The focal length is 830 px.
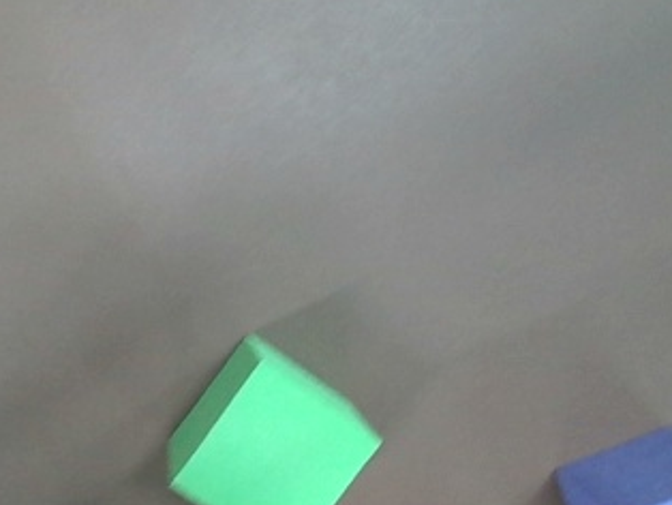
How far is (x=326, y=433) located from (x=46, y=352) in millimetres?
134

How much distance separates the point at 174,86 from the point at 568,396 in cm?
23.4

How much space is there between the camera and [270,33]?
0.364 meters

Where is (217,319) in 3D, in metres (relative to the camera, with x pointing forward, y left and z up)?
(0.374, 0.055, -0.031)

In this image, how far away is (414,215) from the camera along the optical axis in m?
0.384

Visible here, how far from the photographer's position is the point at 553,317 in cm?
40.0

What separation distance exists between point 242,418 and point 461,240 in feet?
0.441

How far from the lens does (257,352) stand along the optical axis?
0.343m

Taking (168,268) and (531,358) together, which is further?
(531,358)

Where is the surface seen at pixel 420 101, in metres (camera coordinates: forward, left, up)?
(0.379, -0.037, 0.067)

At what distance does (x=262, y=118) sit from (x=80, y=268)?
105 mm

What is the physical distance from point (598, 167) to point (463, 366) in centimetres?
11.0

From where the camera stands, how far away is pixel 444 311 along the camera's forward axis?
15.41 inches

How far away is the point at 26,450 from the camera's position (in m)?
0.365

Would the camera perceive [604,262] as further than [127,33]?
Yes

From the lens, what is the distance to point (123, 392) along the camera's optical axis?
1.214 ft

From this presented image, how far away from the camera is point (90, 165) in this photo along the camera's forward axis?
1.171 feet

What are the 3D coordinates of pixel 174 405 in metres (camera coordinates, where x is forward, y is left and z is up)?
(0.375, 0.075, -0.071)

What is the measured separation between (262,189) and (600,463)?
205 mm

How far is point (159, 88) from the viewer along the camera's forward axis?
359mm

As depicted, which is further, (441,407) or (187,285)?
(441,407)
